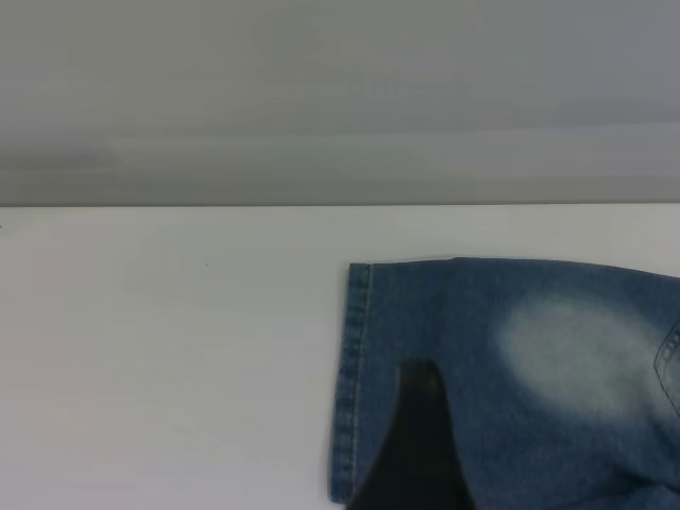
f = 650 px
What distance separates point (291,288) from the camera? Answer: 52.4 centimeters
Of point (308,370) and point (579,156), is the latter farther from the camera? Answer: Yes
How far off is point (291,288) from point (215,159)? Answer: 14.6 centimeters
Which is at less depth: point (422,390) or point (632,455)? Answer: Point (422,390)
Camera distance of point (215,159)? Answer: 58.1 centimeters
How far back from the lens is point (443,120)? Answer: 55.2 centimeters
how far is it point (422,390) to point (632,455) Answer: 40.9 centimeters
